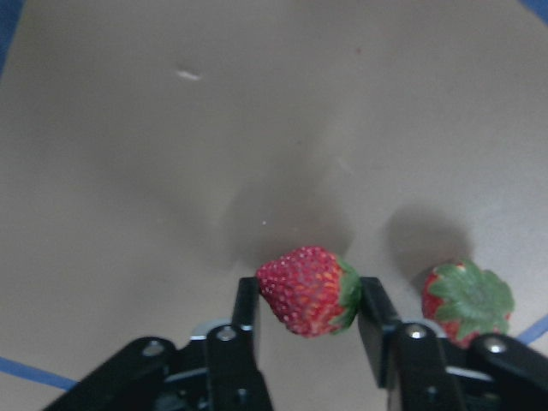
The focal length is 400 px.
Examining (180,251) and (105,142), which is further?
(180,251)

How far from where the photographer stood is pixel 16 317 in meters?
0.168

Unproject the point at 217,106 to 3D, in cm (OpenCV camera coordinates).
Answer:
(-1.9, -3.0, 12.3)

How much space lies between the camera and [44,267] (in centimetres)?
15.4

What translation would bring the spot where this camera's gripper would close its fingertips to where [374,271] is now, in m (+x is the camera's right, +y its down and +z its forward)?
(0.026, -0.012, 0.002)

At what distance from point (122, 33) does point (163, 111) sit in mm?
24

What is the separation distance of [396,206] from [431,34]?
5.8 centimetres

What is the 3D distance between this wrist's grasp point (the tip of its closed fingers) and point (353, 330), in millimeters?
34

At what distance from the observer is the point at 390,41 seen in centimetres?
11.5

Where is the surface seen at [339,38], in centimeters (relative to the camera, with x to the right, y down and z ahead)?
(1.7, -4.7, 11.4)

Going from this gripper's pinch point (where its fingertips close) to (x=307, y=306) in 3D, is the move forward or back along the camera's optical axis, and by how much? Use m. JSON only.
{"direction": "back", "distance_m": 0.022}

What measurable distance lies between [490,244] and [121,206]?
140 millimetres

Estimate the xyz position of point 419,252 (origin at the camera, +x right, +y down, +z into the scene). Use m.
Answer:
(0.054, 0.019, 0.157)

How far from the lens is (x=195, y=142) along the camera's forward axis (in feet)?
0.425

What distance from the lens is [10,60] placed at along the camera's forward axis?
114 millimetres

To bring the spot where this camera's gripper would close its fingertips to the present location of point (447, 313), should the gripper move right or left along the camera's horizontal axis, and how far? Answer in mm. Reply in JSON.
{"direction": "right", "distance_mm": 48}

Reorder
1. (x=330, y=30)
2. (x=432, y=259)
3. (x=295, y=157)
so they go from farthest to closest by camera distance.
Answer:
1. (x=432, y=259)
2. (x=295, y=157)
3. (x=330, y=30)

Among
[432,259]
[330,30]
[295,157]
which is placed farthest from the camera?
[432,259]

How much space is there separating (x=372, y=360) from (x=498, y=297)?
51mm

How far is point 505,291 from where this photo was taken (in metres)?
0.144

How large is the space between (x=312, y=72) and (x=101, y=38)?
0.199 ft

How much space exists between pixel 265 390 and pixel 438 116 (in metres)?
0.096

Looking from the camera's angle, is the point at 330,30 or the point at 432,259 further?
the point at 432,259

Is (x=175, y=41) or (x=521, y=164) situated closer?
(x=175, y=41)

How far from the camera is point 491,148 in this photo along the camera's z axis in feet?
0.440

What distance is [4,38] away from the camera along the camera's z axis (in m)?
0.111

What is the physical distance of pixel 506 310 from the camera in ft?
0.459
